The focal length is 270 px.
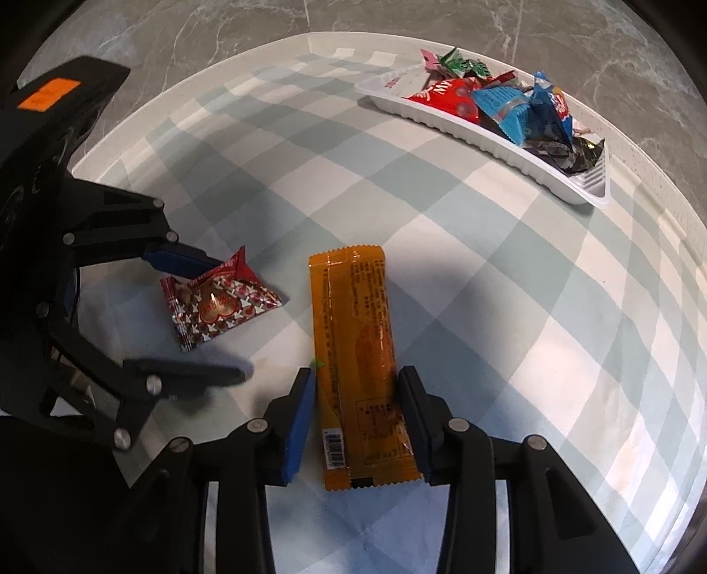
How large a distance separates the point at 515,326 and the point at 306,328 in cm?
11.9

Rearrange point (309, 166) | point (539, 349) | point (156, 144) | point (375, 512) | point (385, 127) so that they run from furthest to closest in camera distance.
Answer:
point (156, 144), point (385, 127), point (309, 166), point (539, 349), point (375, 512)

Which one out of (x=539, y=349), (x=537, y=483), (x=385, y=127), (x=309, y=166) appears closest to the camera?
(x=537, y=483)

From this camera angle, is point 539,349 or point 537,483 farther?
point 539,349

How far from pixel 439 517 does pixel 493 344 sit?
0.10m

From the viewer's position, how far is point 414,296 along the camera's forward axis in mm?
149

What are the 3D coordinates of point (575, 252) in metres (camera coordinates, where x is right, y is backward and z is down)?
(0.167, -0.152, -0.040)

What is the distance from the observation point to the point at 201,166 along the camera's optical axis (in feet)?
0.73

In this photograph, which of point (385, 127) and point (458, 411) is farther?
point (385, 127)

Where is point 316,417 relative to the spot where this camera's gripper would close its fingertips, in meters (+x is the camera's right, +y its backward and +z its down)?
(-0.020, 0.006, 0.018)

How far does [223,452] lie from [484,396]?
12.1cm

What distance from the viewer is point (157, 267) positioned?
0.12 metres

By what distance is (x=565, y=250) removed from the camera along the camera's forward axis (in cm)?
15.4

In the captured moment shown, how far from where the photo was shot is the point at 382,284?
13.2cm

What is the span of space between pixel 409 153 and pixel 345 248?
128 mm

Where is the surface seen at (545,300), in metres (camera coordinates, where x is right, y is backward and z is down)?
(0.120, -0.140, -0.003)

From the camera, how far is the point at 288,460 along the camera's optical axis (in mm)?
69

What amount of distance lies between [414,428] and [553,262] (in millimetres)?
154

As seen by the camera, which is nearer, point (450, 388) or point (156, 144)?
point (450, 388)

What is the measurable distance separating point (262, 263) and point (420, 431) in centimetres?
13.6

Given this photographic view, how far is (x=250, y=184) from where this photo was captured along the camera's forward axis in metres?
0.20

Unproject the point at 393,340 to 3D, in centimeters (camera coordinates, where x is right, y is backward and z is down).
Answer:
(2.0, -14.0, 1.8)

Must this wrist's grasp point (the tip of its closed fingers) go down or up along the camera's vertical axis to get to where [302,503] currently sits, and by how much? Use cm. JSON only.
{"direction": "down", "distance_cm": 6.3}

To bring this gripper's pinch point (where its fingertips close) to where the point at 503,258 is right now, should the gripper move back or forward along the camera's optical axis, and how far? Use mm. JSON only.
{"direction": "forward", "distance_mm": 25}

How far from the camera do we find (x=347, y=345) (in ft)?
0.41

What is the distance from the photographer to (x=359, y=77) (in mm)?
298

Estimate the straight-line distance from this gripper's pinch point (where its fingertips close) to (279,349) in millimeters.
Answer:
46
